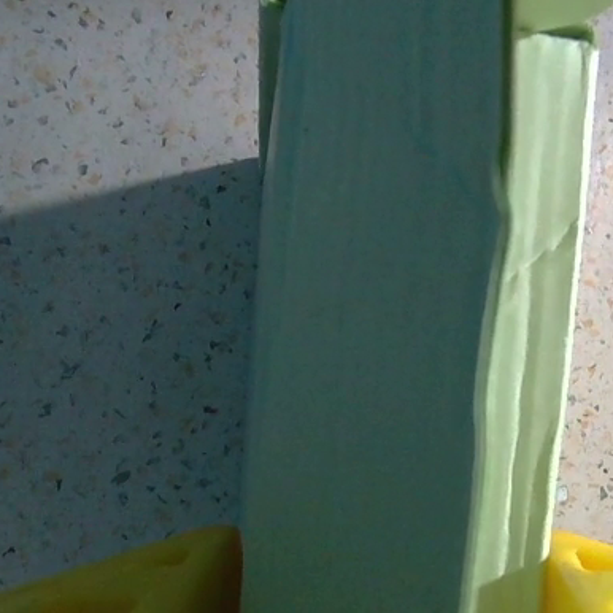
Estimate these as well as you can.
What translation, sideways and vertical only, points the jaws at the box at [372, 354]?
left: 1 mm, up: 39 mm
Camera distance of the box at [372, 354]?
70 mm
